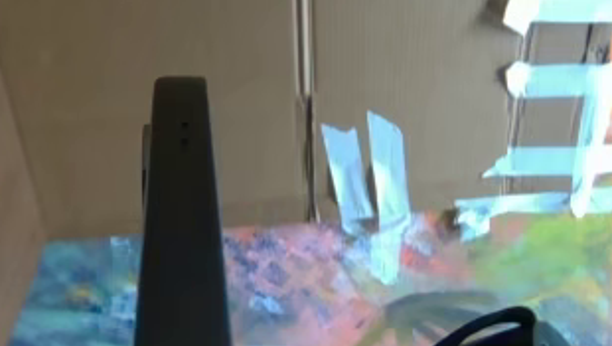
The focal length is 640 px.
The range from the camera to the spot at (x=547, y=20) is 941 millimeters.
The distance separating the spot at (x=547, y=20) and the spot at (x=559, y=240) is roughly 382 millimeters.
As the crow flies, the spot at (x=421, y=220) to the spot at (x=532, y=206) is 173 millimeters.
